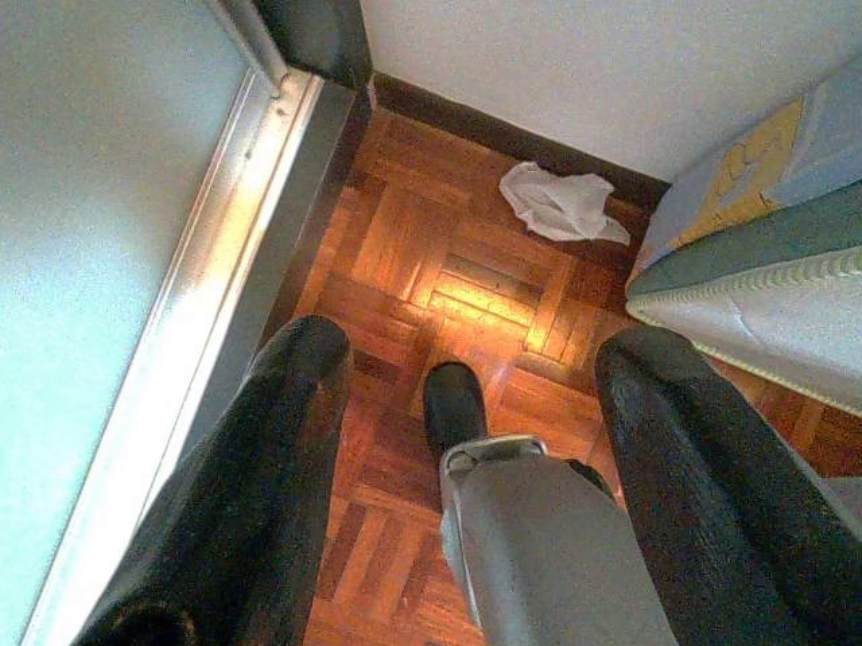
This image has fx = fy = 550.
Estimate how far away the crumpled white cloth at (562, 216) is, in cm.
66.5
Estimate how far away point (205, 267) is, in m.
0.575
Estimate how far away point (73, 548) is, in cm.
53.6
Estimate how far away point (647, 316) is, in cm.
62.6
